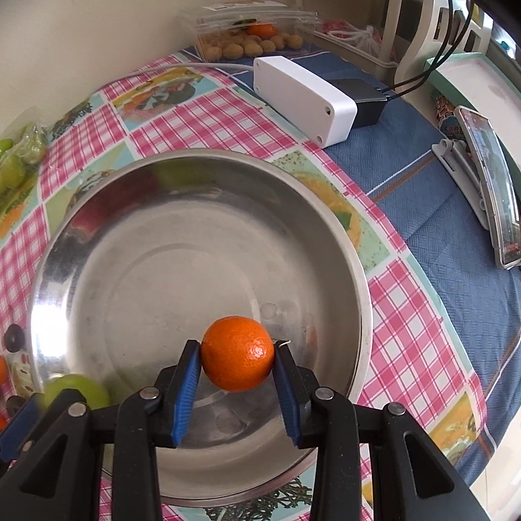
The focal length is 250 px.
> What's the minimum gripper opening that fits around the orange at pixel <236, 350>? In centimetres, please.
~3.4 centimetres
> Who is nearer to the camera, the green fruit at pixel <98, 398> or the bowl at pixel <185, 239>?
the green fruit
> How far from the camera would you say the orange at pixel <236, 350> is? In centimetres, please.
~10.3 centimetres
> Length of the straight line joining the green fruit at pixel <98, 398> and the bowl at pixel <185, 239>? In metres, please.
~0.125 metres
